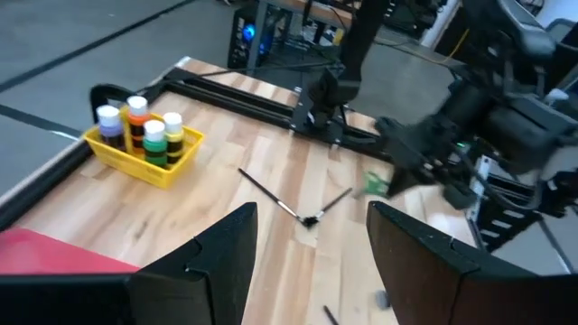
In the camera's view, would moving the gripper a little to the right bring it sideways nearer to the bottle at (111, 129)?

no

Which thirds line could the yellow basket at (129, 162) reach without crossing the centre of the frame: left or right?

left

Viewing the camera frame correctly, on which side of the gripper is the bottle at (111, 129), right or left?

left

